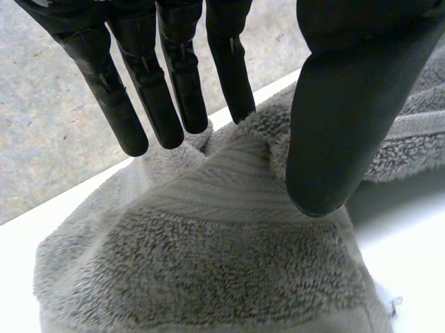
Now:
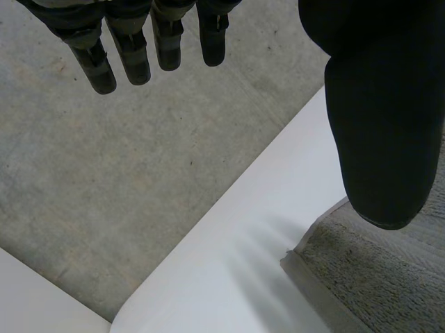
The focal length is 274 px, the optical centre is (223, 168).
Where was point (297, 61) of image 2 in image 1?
[202, 81]
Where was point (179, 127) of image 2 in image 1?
[62, 98]
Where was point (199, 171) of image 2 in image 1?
[72, 148]
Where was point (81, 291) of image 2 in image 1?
out of view
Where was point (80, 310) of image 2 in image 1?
out of view
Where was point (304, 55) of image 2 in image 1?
[209, 79]
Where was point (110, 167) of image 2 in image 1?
out of view
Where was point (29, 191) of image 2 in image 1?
out of view
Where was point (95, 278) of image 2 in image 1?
out of view
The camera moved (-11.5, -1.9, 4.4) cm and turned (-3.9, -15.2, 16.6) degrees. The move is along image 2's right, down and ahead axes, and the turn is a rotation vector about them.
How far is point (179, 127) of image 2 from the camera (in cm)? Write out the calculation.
Same point in image 1: (62, 98)
Lens distortion: small
Without the rotation = (62, 98) rotated by (3.9, 15.2, -16.6) degrees = (132, 122)
Shift in x = 132 - 179 = -47 px
Pixels from centre = 132 - 223 = -91 px
Depth = (focal length · move right - pixels from centre · move ahead) / shift = (274 · (-11.5) - (-91) · 4.4) / (-47) = (-3151 - (-400.4)) / (-47) = -2750.6 / (-47) = 58.5 cm
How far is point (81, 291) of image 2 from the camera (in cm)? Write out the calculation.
Same point in image 1: out of view, so can't triangulate
Estimated depth ≈ 55.1 cm
